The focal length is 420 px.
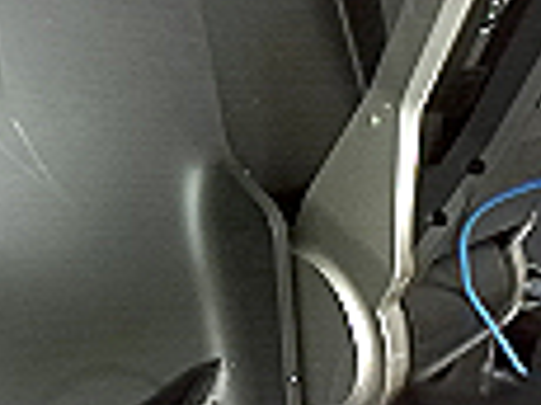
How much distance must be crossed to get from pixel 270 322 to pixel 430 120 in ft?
0.475

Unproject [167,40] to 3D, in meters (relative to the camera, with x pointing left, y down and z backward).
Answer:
(0.064, -0.100, -0.263)

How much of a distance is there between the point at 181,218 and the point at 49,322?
0.290 feet

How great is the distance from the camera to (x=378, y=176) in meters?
0.218

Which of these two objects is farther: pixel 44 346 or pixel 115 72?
pixel 115 72

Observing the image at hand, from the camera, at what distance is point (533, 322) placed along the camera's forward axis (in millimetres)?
1081

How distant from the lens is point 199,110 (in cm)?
27.1

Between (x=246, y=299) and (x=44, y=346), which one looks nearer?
(x=44, y=346)

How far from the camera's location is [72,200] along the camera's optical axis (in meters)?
0.221

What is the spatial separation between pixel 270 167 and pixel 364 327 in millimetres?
154

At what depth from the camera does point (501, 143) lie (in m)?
0.197

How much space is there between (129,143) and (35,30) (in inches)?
2.83

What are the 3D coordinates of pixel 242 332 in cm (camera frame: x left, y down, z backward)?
(1.7, 8.0, -25.8)

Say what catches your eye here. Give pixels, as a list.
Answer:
- blue cable (468, 256)

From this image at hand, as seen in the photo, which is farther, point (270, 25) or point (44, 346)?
point (270, 25)

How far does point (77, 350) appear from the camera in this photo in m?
0.212

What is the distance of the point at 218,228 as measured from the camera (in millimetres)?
258

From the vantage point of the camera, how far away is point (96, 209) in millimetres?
227
